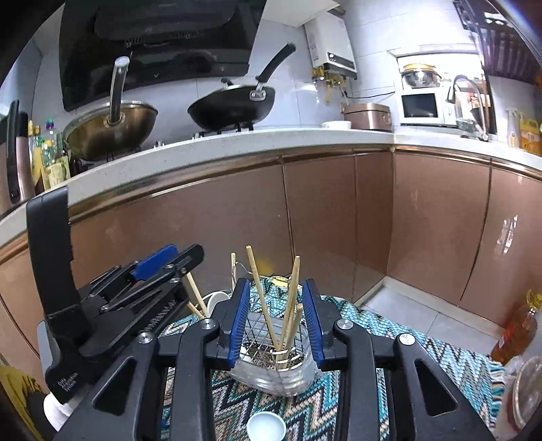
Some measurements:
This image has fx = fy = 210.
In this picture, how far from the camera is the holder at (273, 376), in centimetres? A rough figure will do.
20 centimetres.
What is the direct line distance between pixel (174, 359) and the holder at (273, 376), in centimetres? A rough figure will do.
18 centimetres.
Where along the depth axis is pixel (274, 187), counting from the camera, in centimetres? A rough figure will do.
48 centimetres.
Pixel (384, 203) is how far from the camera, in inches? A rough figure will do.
32 inches.
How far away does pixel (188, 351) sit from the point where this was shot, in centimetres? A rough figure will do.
6 centimetres.
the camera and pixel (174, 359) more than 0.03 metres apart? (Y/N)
Y.
